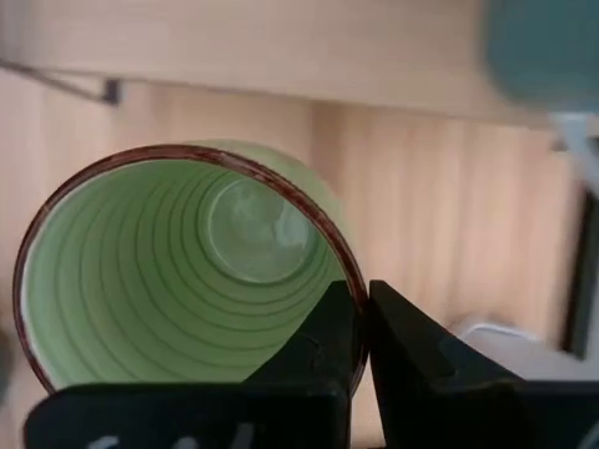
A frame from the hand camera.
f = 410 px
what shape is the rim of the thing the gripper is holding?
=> its rim is round.
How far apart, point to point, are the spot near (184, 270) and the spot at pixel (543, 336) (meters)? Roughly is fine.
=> 0.41
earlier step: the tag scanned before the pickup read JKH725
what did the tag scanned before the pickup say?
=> JKH725
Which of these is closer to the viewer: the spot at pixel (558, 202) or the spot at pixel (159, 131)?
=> spot at pixel (159, 131)
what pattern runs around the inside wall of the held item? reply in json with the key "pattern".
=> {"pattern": "concentric rings"}
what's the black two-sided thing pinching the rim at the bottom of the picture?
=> the robot's gripper
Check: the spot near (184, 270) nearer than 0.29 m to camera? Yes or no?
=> Yes
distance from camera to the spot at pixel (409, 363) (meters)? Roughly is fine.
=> 0.07
